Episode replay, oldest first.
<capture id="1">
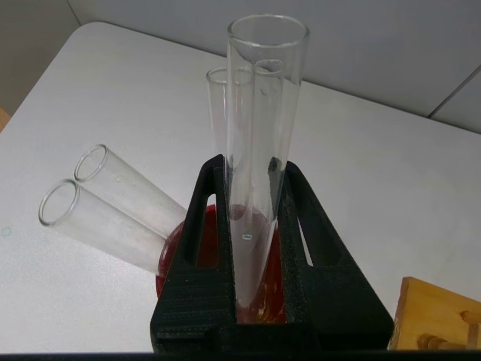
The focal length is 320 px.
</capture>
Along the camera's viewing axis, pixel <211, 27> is 12.7 inches out.
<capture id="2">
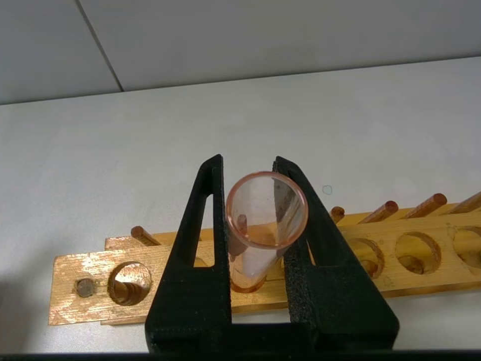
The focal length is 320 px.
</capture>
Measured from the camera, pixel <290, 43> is 11.9 inches away.
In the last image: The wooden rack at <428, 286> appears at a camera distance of 6.5 inches.
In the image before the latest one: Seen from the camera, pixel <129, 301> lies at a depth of 10.2 inches.
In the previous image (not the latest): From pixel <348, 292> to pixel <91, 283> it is 9.7 inches.
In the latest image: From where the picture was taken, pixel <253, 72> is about 13.0 inches away.
